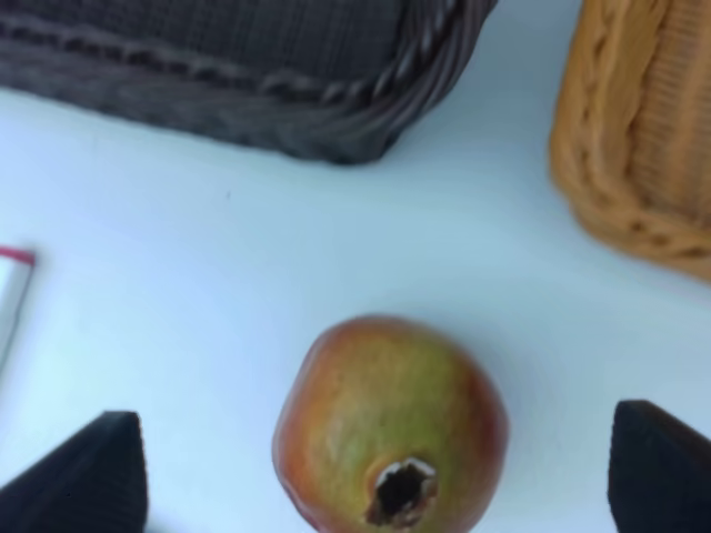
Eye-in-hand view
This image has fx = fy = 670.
From the hand's current position, the orange-tan basket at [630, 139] is to the right.
Moving straight along its axis, the tool tip reaches the level of the orange-tan basket after 16cm.
Pointing the TCP at the orange-tan basket means moving it in the image up.
